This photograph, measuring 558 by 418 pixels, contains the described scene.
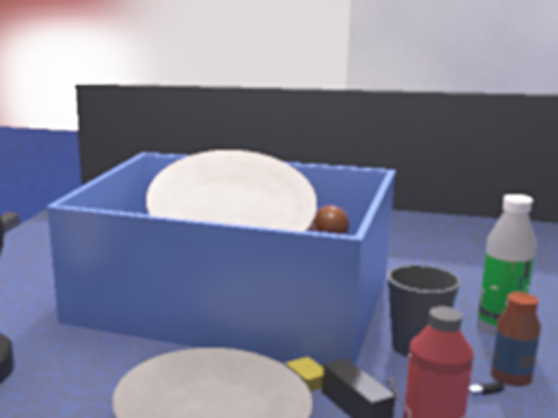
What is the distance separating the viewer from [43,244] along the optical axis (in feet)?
4.129

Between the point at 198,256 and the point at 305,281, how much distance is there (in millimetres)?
131

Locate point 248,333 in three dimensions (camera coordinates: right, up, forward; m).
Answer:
(-0.036, -0.153, 0.901)

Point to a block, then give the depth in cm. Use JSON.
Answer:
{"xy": [359, 395], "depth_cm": 77.5}

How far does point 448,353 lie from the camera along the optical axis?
2.433ft

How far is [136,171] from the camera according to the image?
1165mm

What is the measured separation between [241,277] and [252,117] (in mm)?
660

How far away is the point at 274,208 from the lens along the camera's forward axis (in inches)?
40.29

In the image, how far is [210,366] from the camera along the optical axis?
2.827 ft

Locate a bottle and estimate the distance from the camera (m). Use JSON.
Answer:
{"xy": [438, 378], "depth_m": 0.745}

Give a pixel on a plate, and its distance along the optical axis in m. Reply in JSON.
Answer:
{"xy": [233, 190], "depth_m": 1.048}

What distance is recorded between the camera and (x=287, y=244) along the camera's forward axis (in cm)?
85.3

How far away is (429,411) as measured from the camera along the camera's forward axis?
0.758 m

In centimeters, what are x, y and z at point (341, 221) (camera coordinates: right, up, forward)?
(8.3, -1.8, 101.8)

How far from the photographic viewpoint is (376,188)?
111.2cm

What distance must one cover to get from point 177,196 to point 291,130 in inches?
19.74
